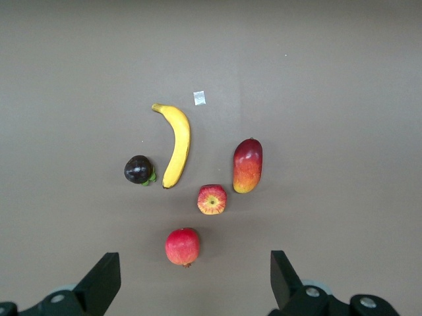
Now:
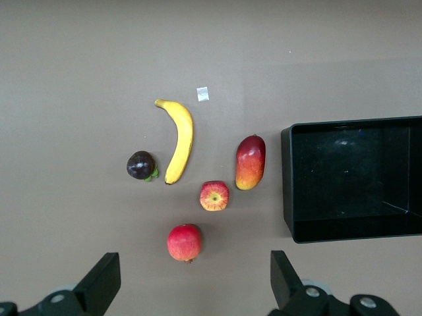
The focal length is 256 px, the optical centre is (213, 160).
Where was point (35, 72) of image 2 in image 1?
[32, 78]
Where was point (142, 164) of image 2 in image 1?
[140, 169]
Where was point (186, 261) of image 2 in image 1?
[185, 265]
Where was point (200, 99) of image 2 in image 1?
[196, 103]
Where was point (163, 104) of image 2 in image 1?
[160, 108]
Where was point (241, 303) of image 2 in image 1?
[240, 307]
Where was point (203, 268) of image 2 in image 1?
[202, 272]
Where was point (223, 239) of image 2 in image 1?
[221, 242]
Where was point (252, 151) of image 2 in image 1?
[249, 154]
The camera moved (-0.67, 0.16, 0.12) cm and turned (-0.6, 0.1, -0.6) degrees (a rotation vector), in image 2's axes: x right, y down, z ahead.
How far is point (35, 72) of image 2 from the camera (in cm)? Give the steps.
In image 1: (32, 78)
Lens distortion: small
Corrected for the turn = (32, 78) rotated by (0.6, -0.1, 0.6) degrees = (32, 73)
Disparity in x = 32 - 35 = -3 px, too small to triangulate
Depth ≈ 56.8 cm
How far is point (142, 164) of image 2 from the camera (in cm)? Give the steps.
In image 1: (140, 169)
Lens distortion: small
Corrected for the turn = (140, 169) rotated by (0.6, -0.1, 0.6) degrees = (139, 166)
Disparity in x = 139 - 142 = -3 px, too small to triangulate
Depth ≈ 54.4 cm
